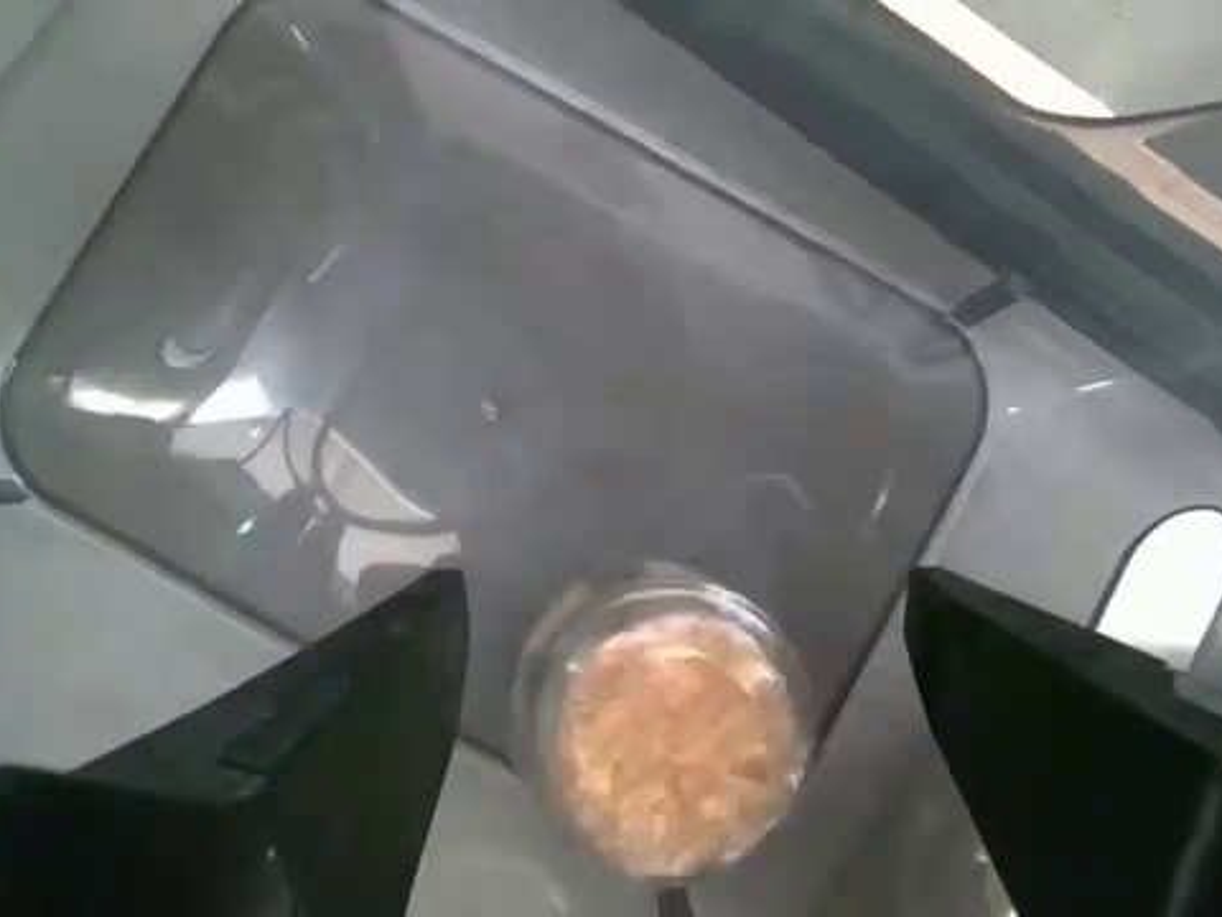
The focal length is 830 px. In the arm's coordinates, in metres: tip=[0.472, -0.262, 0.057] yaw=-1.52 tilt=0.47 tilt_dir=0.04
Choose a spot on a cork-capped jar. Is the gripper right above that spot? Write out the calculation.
Cork-capped jar: pixel (663, 727)
Where the gripper would land: (700, 602)
Error right in the image ~ -0.005 m
Error up in the image ~ -0.015 m
Image right, in the arm's axes = (cos(yaw), sin(yaw)) = (cos(-1.52), sin(-1.52)) = (0.051, -0.999)
Image up, in the arm's axes = (-sin(yaw), cos(yaw)) = (0.999, 0.051)
Move = error right * image right + error up * image up = -0.005 * (0.051, -0.999) + (-0.015) * (0.999, 0.051) = (-0.015, 0.004) m
Target = tip + move = (0.472, -0.262) + (-0.015, 0.004) = (0.457, -0.258) m
Distance to move = sqrt((-0.015)**2 + 0.004**2) = 0.016 m
Lined up (within 0.02 m)? 0.016 < 0.02, so yes
